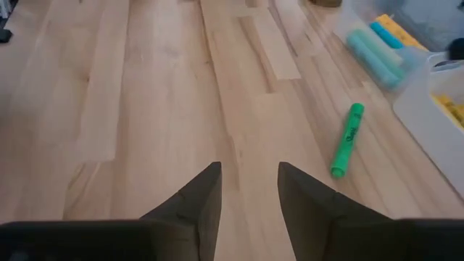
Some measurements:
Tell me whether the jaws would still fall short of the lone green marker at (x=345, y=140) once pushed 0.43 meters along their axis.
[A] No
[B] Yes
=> A
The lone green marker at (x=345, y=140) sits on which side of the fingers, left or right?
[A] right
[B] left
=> A
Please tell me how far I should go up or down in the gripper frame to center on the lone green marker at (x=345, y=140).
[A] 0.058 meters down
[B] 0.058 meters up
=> A
